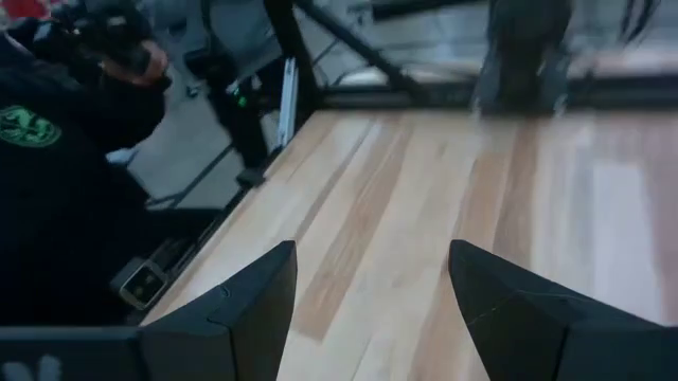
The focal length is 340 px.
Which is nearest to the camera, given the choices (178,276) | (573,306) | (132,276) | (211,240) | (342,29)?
(573,306)

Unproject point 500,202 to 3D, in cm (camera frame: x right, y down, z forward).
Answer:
(18.5, 1.2, 39.4)

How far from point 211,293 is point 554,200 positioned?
40.3cm

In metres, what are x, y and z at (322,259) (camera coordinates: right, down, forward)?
(-0.020, 0.080, 0.406)

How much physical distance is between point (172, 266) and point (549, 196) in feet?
1.547

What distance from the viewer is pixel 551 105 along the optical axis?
46.2cm

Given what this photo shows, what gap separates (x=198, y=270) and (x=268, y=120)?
1.157 ft

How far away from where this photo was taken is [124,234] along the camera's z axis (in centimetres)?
47.9

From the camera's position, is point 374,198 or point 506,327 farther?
point 374,198

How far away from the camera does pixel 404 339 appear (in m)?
0.314

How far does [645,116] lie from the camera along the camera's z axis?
0.426 meters

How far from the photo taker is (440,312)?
12.68 inches

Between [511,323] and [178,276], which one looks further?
[178,276]

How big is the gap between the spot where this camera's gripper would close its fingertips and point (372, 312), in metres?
0.254

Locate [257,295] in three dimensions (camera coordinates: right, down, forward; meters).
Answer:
(-0.017, 0.021, 0.070)

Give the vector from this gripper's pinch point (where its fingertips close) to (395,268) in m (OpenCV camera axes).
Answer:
(0.050, 0.063, 0.261)

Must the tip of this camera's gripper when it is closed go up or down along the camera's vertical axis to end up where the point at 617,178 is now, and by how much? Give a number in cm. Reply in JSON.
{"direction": "up", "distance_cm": 3.4}

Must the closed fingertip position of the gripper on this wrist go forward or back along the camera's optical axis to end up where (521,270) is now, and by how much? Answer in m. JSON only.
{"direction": "back", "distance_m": 0.028}

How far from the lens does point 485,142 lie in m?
0.474

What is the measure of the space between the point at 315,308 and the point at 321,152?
0.277 m

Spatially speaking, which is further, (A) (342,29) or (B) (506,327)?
(A) (342,29)

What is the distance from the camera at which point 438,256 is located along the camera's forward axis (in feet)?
1.201

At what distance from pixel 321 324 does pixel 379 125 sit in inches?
13.67

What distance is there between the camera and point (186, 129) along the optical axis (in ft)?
9.417

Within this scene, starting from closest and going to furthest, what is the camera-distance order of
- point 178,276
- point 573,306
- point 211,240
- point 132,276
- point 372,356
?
point 573,306 → point 372,356 → point 132,276 → point 178,276 → point 211,240

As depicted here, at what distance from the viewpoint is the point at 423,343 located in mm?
306

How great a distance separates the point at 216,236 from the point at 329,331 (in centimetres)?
23.5
